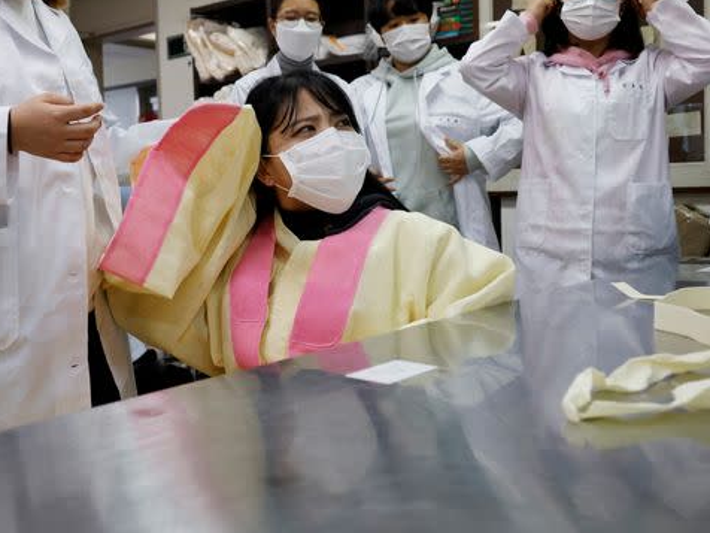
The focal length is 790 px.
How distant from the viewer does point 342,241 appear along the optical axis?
1.30 m

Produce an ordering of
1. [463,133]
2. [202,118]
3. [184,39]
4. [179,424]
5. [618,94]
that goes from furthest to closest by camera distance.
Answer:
[184,39]
[463,133]
[618,94]
[202,118]
[179,424]

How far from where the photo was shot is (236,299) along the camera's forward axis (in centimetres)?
124

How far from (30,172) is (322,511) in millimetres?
865

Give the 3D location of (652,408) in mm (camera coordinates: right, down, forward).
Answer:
(215, 102, 607)

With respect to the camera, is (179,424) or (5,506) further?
(179,424)

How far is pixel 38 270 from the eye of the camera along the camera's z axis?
3.65 ft

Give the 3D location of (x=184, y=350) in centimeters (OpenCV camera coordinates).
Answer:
(-27, 13, 124)

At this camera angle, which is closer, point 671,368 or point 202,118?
point 671,368

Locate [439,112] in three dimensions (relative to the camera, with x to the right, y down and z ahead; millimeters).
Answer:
(293, -541, 2785)

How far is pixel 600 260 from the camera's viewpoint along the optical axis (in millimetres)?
2063

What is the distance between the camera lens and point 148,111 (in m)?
7.01

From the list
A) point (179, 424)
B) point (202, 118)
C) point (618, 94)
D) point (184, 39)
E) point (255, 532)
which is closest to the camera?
point (255, 532)

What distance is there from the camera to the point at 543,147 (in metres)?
2.17

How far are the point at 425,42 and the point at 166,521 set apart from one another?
260 cm

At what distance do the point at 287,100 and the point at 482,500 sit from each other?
1.13 metres

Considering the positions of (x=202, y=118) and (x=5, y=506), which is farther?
(x=202, y=118)

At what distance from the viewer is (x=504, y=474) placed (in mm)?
503

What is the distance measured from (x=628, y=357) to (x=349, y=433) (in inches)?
14.0

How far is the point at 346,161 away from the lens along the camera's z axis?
1420 mm

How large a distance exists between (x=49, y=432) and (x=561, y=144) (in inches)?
69.7

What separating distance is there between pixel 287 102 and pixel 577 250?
3.19ft

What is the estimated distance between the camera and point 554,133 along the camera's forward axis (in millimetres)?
2137
